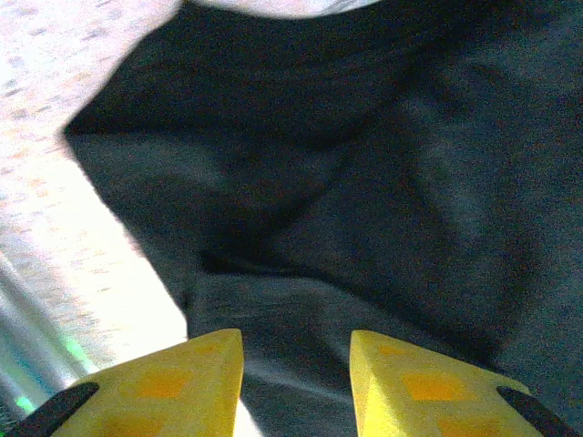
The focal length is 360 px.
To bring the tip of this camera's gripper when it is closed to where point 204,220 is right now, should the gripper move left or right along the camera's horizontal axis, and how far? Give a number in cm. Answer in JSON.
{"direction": "left", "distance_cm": 4.1}

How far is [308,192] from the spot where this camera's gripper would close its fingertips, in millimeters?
83

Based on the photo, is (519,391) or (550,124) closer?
(519,391)

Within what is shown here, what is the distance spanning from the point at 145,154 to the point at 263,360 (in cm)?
11.2

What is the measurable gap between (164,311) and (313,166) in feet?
0.331

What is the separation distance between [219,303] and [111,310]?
53 mm

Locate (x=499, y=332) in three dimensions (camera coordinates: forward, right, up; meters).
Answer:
(0.187, 0.111, -0.061)

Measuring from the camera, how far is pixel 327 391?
0.608 feet

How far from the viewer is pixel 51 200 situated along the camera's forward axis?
0.153 meters

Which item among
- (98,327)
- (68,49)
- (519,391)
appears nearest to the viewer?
(519,391)

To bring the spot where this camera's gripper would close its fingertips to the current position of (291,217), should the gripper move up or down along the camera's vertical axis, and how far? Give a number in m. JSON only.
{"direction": "up", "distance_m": 0.035}

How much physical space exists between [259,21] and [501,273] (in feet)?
0.546

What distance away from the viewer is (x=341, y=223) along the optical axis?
167mm

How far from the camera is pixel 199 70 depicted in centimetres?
14.5

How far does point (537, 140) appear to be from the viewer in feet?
0.550

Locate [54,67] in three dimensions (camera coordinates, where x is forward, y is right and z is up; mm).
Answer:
(140, -95, 60)

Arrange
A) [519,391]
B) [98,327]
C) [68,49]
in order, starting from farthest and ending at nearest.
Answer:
[98,327] > [68,49] > [519,391]

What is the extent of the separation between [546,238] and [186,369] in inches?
7.27

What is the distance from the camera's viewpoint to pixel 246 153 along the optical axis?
6.06 inches

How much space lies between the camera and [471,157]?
16.1 cm

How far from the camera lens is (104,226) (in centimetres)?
15.8

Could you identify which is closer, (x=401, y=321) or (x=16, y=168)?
(x=16, y=168)

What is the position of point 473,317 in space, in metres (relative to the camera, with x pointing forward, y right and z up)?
(0.184, 0.095, -0.052)

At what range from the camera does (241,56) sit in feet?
0.479

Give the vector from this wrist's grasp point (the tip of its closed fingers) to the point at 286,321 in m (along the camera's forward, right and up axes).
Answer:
(0.082, -0.004, -0.017)

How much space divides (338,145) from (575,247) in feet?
0.468

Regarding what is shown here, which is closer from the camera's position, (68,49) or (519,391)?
(519,391)
